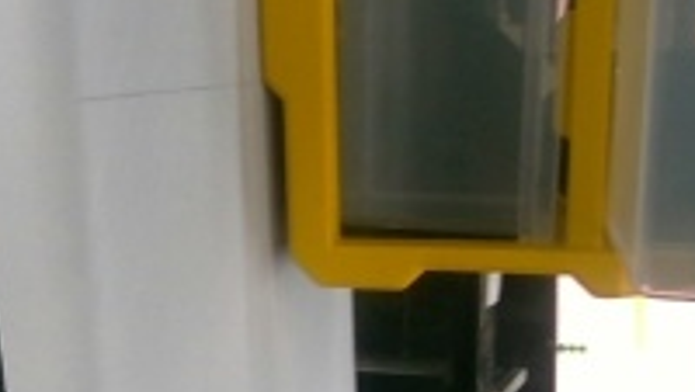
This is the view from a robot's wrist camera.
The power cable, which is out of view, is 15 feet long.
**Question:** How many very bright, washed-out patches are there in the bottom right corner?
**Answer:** One

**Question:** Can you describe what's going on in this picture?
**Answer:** A yellow frame holding translucent plastic compartments fills the upper right, seen close up and slightly blurry. To its left is a plain pale grey or white surface with a thin dark line across it. Below the frame there is a dark area, with a very bright patch at the lower right.

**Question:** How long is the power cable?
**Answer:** 15 feet

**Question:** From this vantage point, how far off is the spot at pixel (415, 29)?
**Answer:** About 27.6 cm from the camera.

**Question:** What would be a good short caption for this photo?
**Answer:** Close-up of a yellow frame with see-through compartments

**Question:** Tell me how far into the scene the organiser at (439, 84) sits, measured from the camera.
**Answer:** Maybe 27.7 cm.

